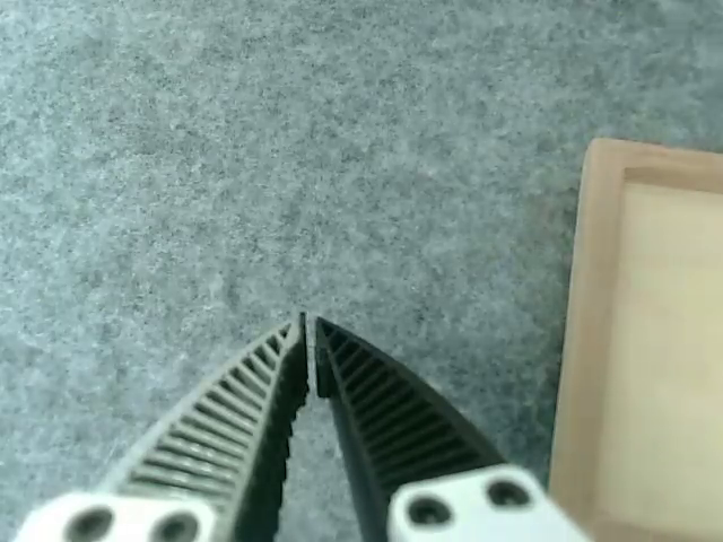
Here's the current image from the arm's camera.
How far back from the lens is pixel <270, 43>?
The depth is 0.204 metres.

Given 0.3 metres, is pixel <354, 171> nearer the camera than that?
yes

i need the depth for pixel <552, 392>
Close to 0.176 metres.

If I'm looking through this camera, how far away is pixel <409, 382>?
0.102 metres from the camera.

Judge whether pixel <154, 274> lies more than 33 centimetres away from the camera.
no

